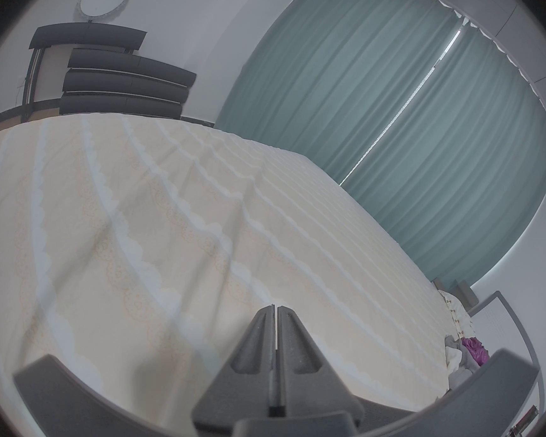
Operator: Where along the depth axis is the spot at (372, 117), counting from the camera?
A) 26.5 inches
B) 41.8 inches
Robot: B
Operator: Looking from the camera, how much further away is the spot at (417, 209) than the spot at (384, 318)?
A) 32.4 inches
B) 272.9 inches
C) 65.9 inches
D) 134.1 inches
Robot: A
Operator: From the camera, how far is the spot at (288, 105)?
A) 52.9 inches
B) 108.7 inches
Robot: A
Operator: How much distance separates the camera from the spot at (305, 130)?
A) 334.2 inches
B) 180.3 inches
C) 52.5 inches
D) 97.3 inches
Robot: C
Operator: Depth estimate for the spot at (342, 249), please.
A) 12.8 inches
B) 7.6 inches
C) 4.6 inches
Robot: A
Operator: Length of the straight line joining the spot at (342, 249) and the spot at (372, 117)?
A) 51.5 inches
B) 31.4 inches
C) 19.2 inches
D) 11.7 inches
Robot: A
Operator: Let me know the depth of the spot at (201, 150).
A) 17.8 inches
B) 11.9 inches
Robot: B
